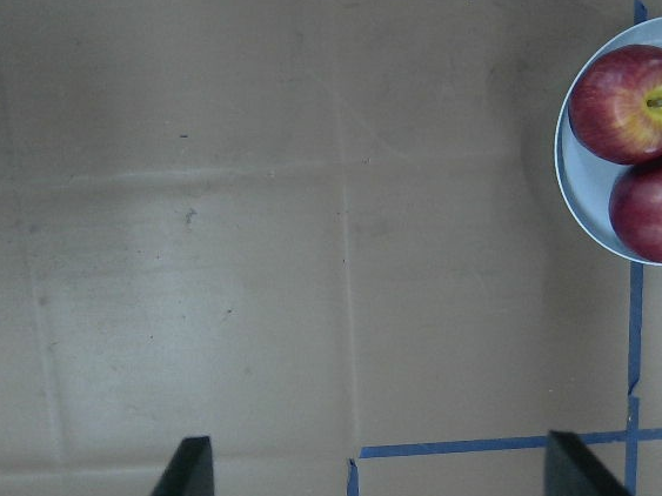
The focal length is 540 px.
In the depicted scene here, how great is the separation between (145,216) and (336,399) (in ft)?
0.693

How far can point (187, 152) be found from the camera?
0.417 meters

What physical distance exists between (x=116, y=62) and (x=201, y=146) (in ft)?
0.284

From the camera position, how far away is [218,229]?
42.6 centimetres

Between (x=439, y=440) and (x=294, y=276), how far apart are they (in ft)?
0.599

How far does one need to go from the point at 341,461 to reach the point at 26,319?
0.280 meters

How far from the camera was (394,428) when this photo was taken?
0.449 metres

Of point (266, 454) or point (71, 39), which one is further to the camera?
point (266, 454)

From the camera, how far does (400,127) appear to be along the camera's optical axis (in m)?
0.413

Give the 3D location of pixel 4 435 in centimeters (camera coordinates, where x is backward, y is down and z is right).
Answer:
(-45.1, 15.5, -27.0)

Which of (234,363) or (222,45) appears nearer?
(222,45)

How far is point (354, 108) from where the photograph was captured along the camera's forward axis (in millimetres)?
412

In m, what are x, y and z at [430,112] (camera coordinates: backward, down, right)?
(-0.412, -0.103, 0.076)

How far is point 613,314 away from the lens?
0.434 meters

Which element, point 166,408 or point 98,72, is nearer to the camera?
point 98,72

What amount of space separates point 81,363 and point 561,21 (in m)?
0.458

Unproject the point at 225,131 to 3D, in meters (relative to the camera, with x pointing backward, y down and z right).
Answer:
(-0.415, -0.089, -0.080)

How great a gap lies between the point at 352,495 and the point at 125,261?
0.883 ft

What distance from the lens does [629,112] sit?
0.343m

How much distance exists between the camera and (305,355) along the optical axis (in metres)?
0.440

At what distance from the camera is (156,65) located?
1.337 ft
